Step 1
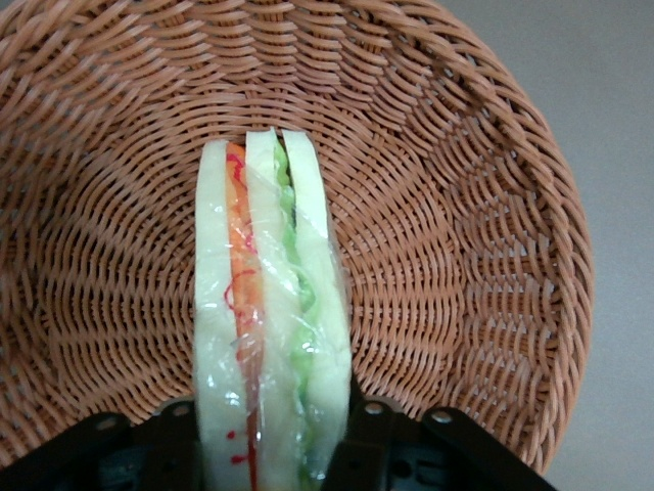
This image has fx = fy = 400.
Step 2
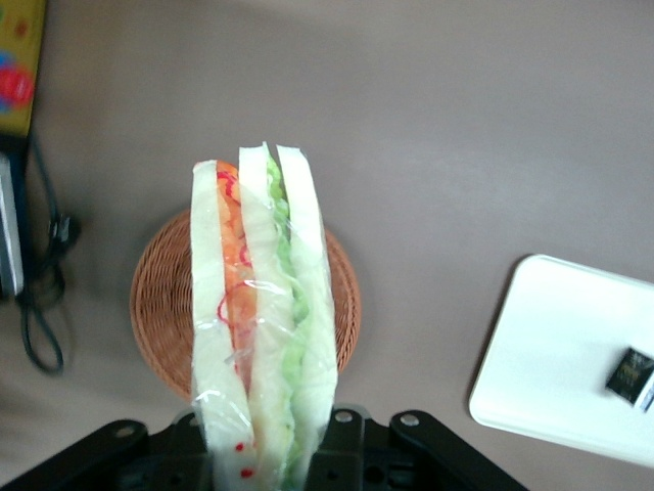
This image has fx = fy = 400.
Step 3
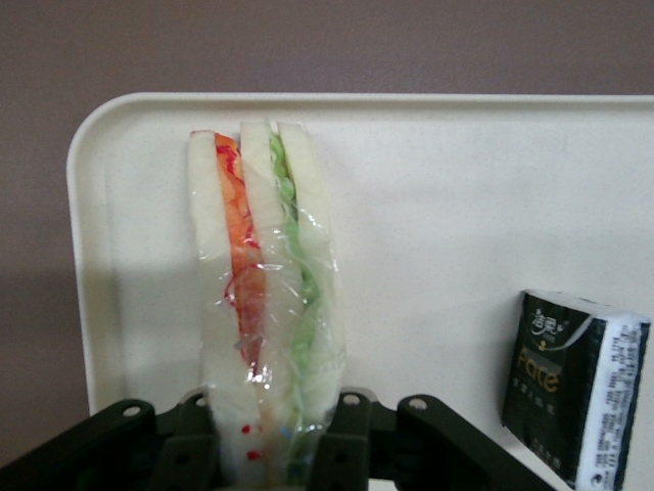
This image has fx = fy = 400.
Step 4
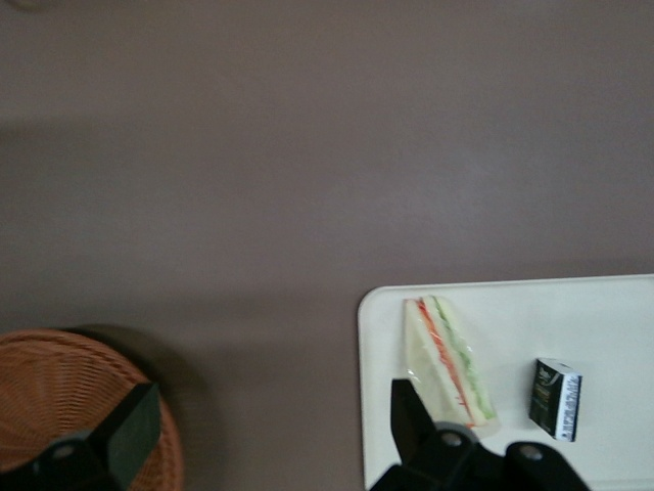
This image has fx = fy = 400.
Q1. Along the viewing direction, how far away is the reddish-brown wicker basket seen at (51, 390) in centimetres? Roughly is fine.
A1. About 45 cm.

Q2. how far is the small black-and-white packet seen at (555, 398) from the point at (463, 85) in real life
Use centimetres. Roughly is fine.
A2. About 36 cm.

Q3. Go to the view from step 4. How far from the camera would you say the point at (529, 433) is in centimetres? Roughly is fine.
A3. About 46 cm.

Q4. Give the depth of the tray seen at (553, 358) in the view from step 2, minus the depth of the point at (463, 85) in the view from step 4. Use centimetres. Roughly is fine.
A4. 12 cm.

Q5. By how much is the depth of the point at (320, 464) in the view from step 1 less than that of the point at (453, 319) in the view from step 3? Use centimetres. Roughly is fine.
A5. 8 cm.

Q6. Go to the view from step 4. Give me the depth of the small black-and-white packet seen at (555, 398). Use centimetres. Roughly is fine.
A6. About 42 cm.

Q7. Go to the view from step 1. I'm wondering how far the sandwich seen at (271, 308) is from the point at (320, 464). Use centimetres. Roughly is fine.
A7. About 5 cm.

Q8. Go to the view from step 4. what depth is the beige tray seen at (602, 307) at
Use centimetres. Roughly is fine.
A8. About 46 cm.

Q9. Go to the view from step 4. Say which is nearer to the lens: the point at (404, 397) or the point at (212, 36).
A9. The point at (404, 397).

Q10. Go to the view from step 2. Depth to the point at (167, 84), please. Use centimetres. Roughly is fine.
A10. About 51 cm.

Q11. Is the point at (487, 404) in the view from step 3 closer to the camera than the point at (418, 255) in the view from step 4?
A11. Yep.

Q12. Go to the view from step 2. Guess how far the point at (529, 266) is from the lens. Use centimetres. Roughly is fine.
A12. About 56 cm.

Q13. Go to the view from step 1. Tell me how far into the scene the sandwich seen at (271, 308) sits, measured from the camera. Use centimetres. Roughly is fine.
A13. About 12 cm.

